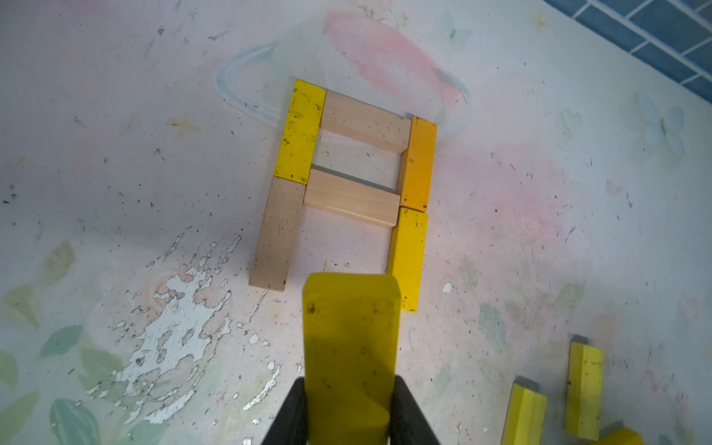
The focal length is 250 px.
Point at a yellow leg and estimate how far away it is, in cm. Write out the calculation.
Position in the image: (408, 258)
Edges: (389, 257), (422, 261)
Apparent size = √((422 − 389)² + (261 − 257)²) = 33 px
Real size ≈ 3.3 cm
Distance from the camera = focal length × real size ÷ apparent size = 250 × 3.3 ÷ 33 = 25.0 cm
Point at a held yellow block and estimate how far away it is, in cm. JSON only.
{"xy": [348, 330], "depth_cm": 7.4}
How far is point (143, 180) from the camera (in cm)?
20.2
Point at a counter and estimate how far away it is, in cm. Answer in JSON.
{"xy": [115, 173], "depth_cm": 19.8}
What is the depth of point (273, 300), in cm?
21.6
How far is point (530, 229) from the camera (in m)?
0.293
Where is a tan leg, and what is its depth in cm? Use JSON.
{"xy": [275, 235], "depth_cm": 21.0}
